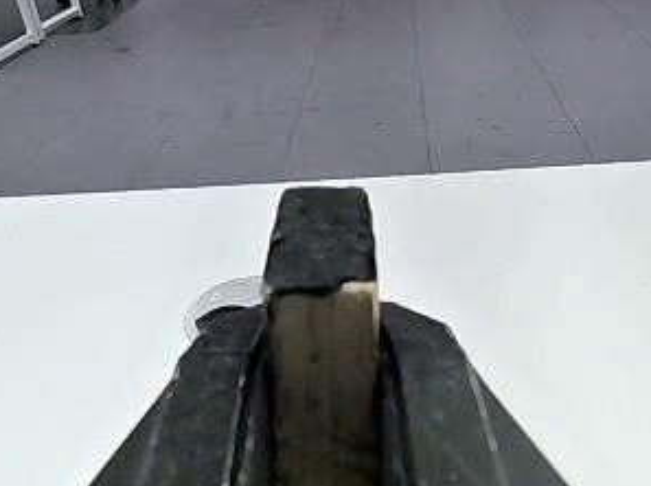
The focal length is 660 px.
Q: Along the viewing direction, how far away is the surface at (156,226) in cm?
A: About 39.5 cm
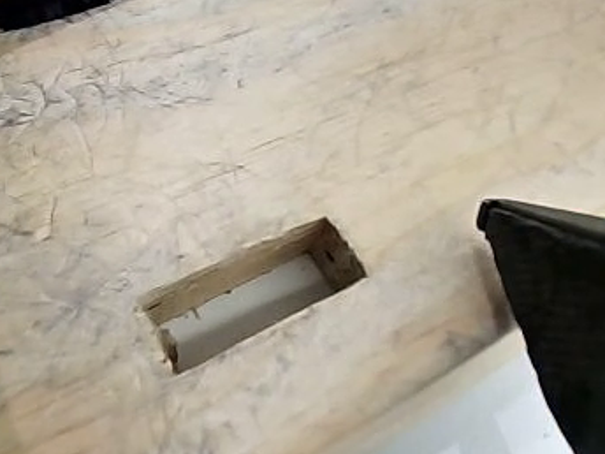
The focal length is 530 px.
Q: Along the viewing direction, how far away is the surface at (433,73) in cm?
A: About 12.4 cm
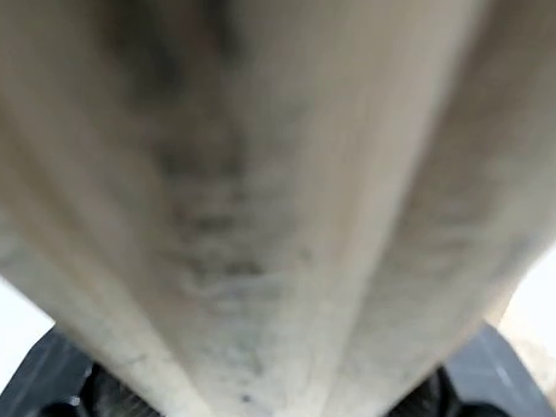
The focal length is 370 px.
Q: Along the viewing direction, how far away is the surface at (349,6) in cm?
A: About 3.0 cm
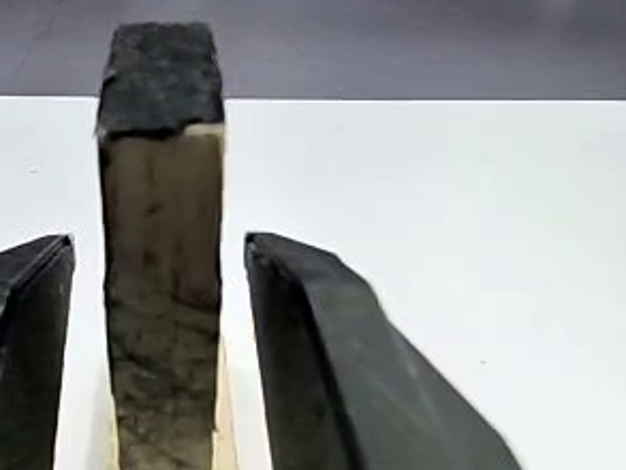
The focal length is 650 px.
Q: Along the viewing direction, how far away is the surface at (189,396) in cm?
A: About 8.3 cm
